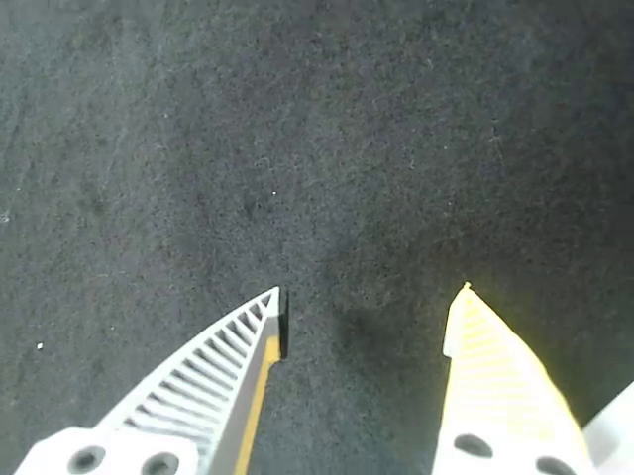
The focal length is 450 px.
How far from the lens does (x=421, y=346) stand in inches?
4.89

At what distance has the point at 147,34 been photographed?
0.538 feet

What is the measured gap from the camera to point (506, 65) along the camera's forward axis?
12.5cm

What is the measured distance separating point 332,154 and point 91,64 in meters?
0.10

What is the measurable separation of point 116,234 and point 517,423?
0.14m

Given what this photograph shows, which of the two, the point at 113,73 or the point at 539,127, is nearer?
the point at 539,127

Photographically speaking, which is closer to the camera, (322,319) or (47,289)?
(322,319)

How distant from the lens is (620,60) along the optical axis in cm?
11.7

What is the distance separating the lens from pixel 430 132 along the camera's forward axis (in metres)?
0.13

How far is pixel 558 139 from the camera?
11.9cm

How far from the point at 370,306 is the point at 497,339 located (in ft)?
0.14

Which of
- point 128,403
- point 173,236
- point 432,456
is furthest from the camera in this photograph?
point 173,236

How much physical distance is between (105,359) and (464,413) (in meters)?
0.13

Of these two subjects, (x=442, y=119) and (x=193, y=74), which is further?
(x=193, y=74)

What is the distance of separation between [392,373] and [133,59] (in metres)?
0.14

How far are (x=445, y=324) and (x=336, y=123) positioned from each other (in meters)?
0.07

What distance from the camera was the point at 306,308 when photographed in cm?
13.6

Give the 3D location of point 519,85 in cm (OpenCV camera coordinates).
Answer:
(5.6, -4.2, 12.4)

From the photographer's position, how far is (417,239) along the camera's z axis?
0.419ft

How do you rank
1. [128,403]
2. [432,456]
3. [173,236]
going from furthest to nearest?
[173,236] → [432,456] → [128,403]

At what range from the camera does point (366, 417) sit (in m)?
0.13

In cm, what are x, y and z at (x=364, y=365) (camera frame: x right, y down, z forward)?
(1.4, 3.7, 12.9)

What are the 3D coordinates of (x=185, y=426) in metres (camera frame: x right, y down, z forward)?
(-0.024, 0.035, 0.082)
